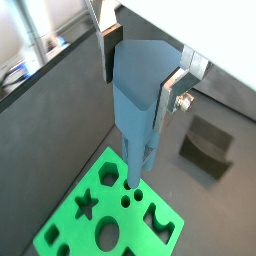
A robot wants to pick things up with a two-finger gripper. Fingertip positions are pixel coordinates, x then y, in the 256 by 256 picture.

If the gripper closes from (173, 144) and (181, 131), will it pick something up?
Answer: No

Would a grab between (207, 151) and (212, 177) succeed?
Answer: Yes

